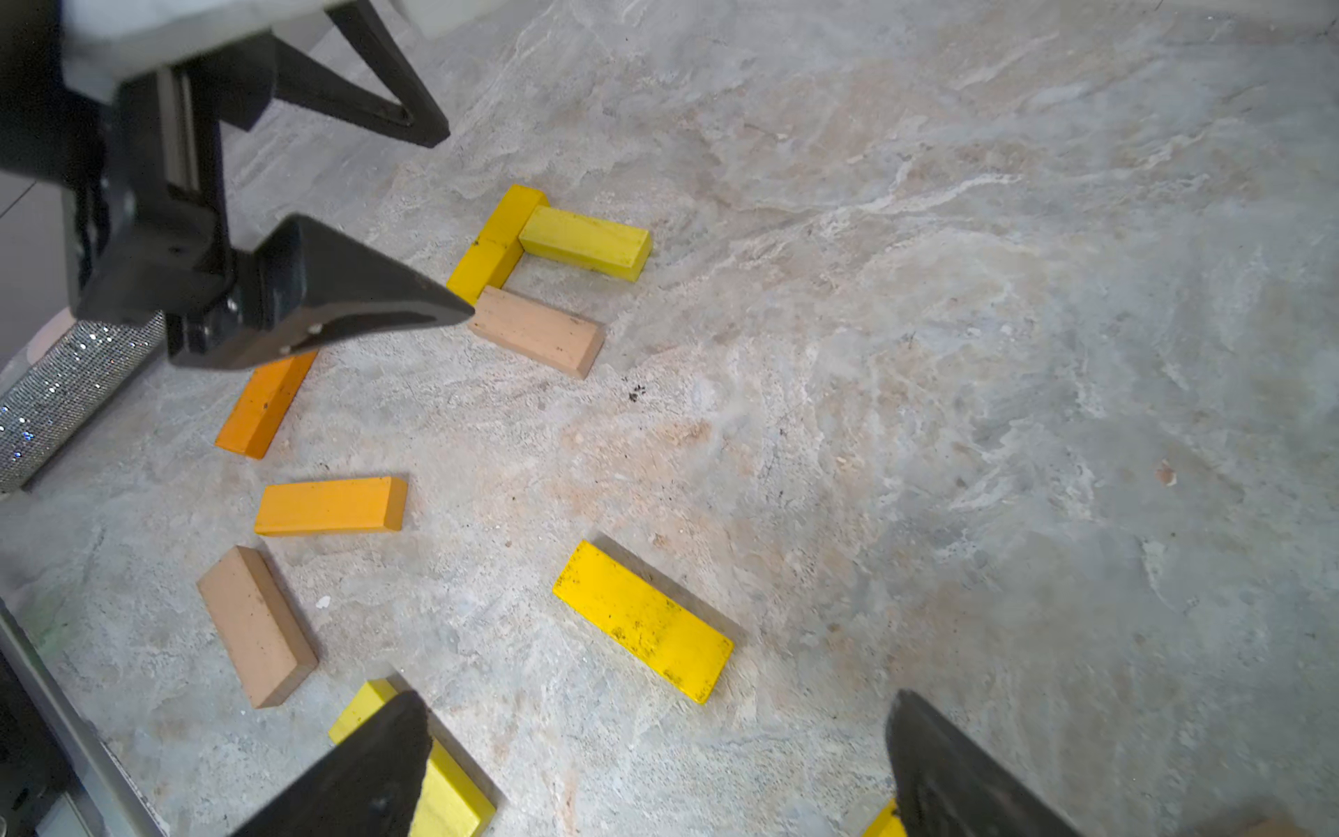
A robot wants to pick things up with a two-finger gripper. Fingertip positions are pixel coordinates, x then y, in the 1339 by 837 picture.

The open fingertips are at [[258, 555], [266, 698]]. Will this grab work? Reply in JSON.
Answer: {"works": false, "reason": "too_narrow"}

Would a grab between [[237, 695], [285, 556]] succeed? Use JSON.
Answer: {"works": true}

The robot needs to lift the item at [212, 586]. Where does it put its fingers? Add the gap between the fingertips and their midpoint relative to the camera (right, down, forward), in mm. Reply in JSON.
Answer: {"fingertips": [[226, 660], [297, 586]], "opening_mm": 54, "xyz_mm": [-233, 101, 283]}

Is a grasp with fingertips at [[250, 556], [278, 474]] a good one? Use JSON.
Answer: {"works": false, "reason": "slips"}

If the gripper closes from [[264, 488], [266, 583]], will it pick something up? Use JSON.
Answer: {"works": false, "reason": "slips"}

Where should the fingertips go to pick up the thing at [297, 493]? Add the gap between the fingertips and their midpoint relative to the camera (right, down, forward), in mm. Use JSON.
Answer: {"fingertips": [[325, 553], [345, 469]], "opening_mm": 51, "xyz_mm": [-199, 40, 299]}

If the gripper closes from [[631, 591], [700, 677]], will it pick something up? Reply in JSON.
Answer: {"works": false, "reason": "too_narrow"}

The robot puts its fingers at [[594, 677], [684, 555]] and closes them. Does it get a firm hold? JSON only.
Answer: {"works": true}

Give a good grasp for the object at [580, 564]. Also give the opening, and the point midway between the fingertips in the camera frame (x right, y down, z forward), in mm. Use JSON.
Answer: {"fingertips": [[615, 666], [669, 569]], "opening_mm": 52, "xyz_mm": [-3, 83, 241]}

